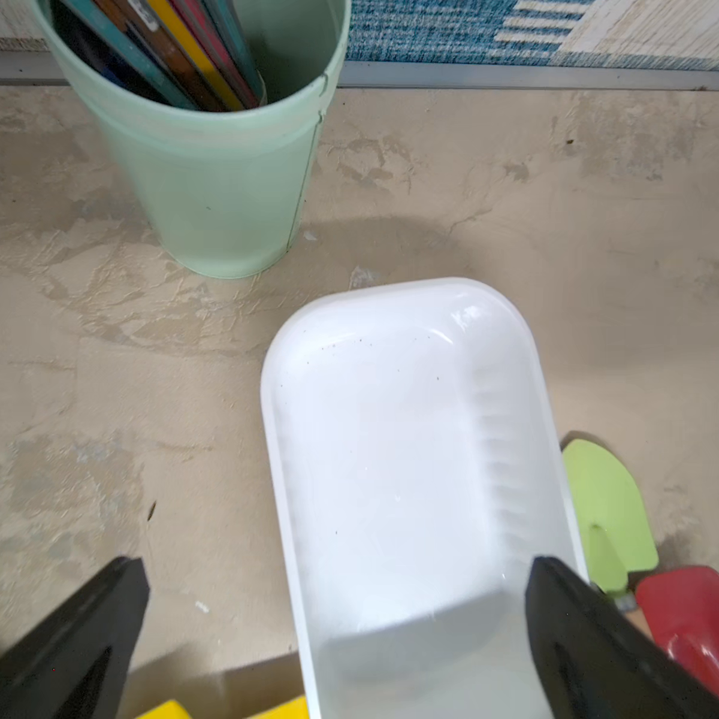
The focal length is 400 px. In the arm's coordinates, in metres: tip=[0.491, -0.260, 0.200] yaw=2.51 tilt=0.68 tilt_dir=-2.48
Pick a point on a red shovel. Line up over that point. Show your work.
Red shovel: at (682, 600)
Going straight down, the gripper lands at: (290, 499)
Offset right in the picture ≈ 0.292 m
Offset up in the picture ≈ -0.084 m
Picture right, in the arm's axes = (cos(yaw), sin(yaw)) = (cos(2.51), sin(2.51)) = (-0.807, 0.590)
Picture up, in the arm's axes = (-sin(yaw), cos(yaw)) = (-0.590, -0.807)
Move = offset right · picture right + offset up · picture up = 0.292 · (-0.807, 0.590) + (-0.084) · (-0.590, -0.807) = (-0.186, 0.240) m
Goal = tip + move = (0.491, -0.260) + (-0.186, 0.240) = (0.305, -0.020) m
Length of the move = √((-0.186)² + 0.240²) = 0.304 m
Lined up already (within 0.02 m)? 0.304 ≥ 0.02, so no
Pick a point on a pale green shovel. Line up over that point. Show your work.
Pale green shovel: at (618, 545)
Going straight down, the gripper lands at: (290, 499)
Offset right in the picture ≈ 0.254 m
Offset up in the picture ≈ -0.049 m
Picture right, in the arm's axes = (cos(yaw), sin(yaw)) = (cos(2.51), sin(2.51)) = (-0.807, 0.590)
Picture up, in the arm's axes = (-sin(yaw), cos(yaw)) = (-0.590, -0.807)
Move = offset right · picture right + offset up · picture up = 0.254 · (-0.807, 0.590) + (-0.049) · (-0.590, -0.807) = (-0.176, 0.189) m
Goal = tip + move = (0.491, -0.260) + (-0.176, 0.189) = (0.315, -0.071) m
Length of the move = √((-0.176)² + 0.189²) = 0.258 m
Lined up already (within 0.02 m)? 0.258 ≥ 0.02, so no
